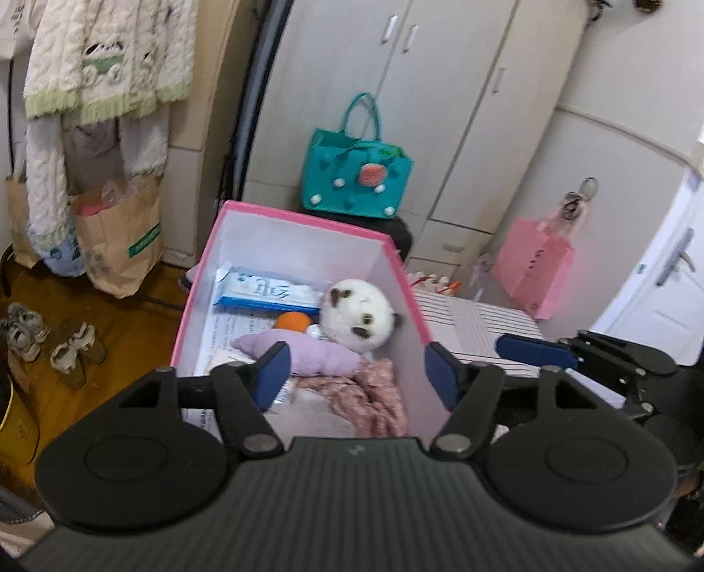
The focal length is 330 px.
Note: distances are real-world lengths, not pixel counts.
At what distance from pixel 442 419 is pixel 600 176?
1.059 m

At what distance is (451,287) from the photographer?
4.504 ft

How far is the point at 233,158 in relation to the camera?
108.0 cm

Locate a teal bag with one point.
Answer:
[357, 176]

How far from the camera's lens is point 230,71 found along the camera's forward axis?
3.076 ft

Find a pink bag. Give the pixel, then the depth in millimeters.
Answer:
(533, 273), 1011 millimeters

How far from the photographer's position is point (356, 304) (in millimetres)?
312

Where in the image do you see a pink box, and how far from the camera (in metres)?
(304, 219), 0.379 metres

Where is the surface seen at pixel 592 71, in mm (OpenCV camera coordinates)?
(923, -772, 833)

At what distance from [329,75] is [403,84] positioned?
0.236 m

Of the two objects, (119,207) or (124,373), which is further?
(124,373)

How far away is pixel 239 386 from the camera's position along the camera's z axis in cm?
8.5

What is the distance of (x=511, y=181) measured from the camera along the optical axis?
1205 mm

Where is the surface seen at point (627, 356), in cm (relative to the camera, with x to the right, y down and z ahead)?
(18.0, 5.6, 15.4)

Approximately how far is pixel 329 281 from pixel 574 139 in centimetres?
113.6

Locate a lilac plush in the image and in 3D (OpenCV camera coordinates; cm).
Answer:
(308, 354), at (-4.0, 7.3, 28.0)

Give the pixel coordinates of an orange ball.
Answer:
(291, 321)

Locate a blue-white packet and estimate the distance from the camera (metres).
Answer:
(269, 291), 0.377 metres

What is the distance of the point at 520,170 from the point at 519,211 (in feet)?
0.576

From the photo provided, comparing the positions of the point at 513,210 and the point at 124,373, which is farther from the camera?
the point at 513,210

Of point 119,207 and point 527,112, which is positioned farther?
point 527,112

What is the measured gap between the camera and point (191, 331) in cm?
24.1

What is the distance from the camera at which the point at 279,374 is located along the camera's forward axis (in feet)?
0.408
